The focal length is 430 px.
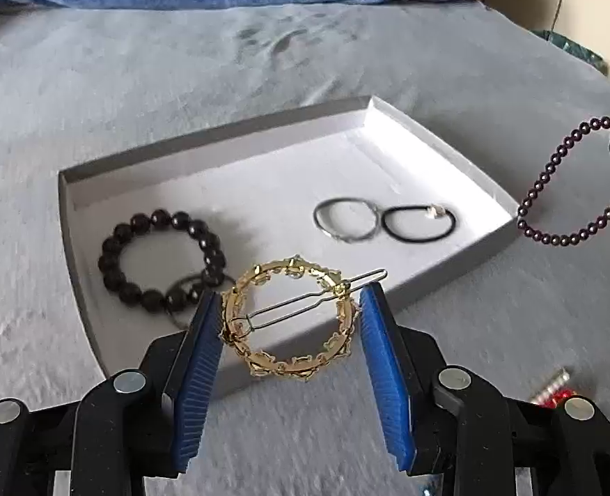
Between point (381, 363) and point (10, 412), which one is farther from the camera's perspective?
point (381, 363)

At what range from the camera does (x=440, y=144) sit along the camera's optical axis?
0.34 metres

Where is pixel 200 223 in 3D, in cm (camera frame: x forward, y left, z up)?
(28.1, 6.9, 1.5)

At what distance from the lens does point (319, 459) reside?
0.20 metres

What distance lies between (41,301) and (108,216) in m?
0.09

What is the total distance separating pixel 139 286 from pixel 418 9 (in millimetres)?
851

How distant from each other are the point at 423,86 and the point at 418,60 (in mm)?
97

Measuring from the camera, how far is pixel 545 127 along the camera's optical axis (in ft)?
1.54

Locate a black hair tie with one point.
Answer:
[418,222]

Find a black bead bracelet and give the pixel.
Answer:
[155, 253]

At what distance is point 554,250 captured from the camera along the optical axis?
1.029 feet

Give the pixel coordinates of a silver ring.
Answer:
(345,219)

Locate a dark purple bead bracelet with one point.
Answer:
(566, 187)

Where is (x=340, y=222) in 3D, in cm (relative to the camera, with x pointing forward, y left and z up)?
(31.1, -2.6, 1.8)

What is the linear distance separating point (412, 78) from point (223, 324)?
1.634 ft

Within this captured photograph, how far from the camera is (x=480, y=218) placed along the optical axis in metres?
0.32

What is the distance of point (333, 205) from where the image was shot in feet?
1.06

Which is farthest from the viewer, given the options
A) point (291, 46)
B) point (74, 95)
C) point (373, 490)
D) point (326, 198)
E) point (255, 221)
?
point (291, 46)

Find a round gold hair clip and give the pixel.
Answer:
(287,327)

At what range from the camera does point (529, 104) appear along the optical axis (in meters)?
0.51

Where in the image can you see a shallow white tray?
[434, 145]

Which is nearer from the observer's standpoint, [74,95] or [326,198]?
[326,198]

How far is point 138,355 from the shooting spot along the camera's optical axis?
21.9 centimetres
